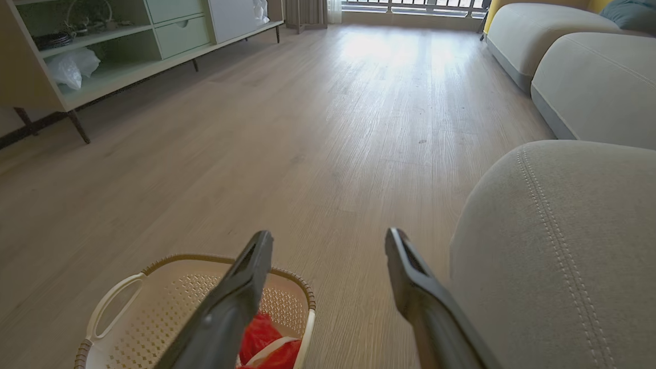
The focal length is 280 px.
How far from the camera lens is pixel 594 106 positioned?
83.0 centimetres

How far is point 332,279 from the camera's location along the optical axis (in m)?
0.602

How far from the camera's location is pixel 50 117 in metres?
1.204

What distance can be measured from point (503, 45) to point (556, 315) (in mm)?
1926

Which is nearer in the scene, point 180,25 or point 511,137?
point 511,137

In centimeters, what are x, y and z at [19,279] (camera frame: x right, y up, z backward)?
(-71.2, -21.9, -60.5)

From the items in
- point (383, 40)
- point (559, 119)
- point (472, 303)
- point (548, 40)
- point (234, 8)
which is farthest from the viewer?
point (383, 40)

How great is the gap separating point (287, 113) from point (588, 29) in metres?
1.310

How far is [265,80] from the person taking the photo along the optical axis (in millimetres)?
1646

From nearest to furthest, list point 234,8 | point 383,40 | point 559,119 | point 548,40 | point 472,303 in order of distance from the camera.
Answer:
1. point 472,303
2. point 559,119
3. point 548,40
4. point 234,8
5. point 383,40

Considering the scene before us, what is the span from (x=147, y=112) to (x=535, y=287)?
5.087 feet

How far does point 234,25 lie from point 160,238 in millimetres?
1500

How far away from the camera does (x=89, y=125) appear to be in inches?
47.86

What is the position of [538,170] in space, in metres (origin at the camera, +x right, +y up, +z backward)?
(0.261, 0.018, -0.349)

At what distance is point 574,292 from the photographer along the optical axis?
22.6cm

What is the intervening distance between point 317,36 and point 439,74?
52.31 inches

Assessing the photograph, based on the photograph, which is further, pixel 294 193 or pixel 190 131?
pixel 190 131

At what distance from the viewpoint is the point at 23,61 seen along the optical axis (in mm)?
863

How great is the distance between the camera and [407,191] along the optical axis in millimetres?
838

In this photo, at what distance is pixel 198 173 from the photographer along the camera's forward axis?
919 mm

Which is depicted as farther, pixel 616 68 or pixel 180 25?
pixel 180 25

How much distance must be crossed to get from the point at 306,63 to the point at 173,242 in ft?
5.129

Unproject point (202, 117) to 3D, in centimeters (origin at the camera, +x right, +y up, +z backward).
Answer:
(-55.9, 29.6, -124.8)
